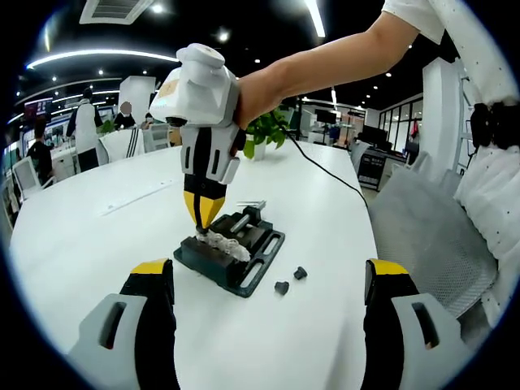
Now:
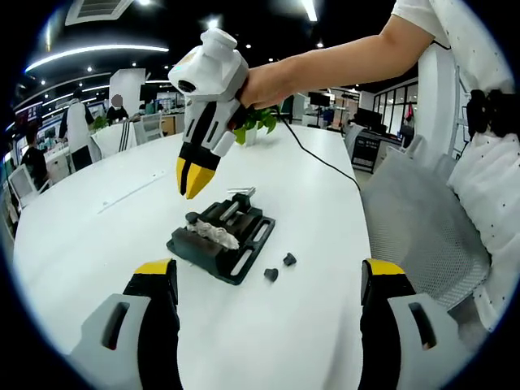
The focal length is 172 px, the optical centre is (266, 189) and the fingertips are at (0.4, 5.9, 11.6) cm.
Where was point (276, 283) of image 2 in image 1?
[286, 296]
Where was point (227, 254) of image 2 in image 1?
[237, 266]
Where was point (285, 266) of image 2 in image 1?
[296, 279]
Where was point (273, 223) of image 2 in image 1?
[283, 237]
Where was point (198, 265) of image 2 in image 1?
[206, 276]
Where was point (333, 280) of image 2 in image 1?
[342, 293]
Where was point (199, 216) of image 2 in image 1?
[210, 227]
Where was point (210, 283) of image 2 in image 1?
[218, 294]
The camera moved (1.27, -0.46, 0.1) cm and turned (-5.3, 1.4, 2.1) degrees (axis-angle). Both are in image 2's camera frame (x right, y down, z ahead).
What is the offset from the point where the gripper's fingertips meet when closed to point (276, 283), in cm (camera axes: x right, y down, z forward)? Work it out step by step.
Match in image 1: (286, 296)
Lens distortion: too large to triangulate
Depth by eye ≈ 20.3 cm
Right of the camera ≈ 1.3 cm
Down from the camera ≈ 12.5 cm
From the fingertips = (right, down, depth) - fingertips = (1.3, 12.5, 20.3) - (0.4, 5.9, 11.6) = (0.9, 6.6, 8.7) cm
Between the fingers? no
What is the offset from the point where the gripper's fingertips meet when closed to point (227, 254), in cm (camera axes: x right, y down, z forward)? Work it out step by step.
Match in image 1: (237, 266)
Lens distortion: small
With the camera's turn undone = (237, 266) rotated by (5.3, -1.4, -2.1) degrees = (236, 249)
Disparity in x = 236 - 227 = 9 px, too small to triangulate
Depth by eye ≈ 21.0 cm
Right of the camera ≈ -5.2 cm
Down from the camera ≈ 8.6 cm
From the fingertips = (right, down, depth) - fingertips = (-5.2, 8.6, 21.0) - (0.4, 5.9, 11.6) = (-5.6, 2.7, 9.4) cm
Between the fingers? no
